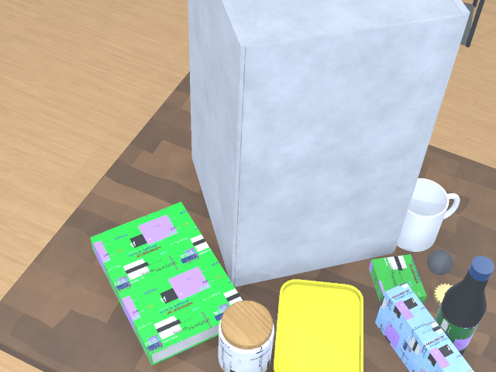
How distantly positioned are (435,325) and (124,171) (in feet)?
2.058

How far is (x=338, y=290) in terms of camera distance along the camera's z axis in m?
1.277

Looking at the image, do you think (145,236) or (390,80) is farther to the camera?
(145,236)

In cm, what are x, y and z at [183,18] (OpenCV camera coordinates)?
(-26.2, -67.9, 312.9)

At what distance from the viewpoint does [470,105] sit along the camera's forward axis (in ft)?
9.385

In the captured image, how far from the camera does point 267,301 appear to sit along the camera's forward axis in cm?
126.2

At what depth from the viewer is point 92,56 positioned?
2955 millimetres

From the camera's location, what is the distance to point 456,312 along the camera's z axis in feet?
3.595

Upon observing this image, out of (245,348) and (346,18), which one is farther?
(245,348)

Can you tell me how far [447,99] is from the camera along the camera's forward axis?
9.440 feet

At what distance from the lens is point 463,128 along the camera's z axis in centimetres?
278.3

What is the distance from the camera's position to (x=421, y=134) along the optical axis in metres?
1.103

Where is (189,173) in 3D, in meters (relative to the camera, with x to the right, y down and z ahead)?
(-0.108, -0.022, 1.432)

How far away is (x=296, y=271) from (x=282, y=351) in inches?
5.86

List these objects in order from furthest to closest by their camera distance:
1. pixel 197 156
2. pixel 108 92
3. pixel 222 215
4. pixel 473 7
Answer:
pixel 473 7 → pixel 108 92 → pixel 197 156 → pixel 222 215

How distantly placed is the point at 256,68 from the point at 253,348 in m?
0.411

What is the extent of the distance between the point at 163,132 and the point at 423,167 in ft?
1.645
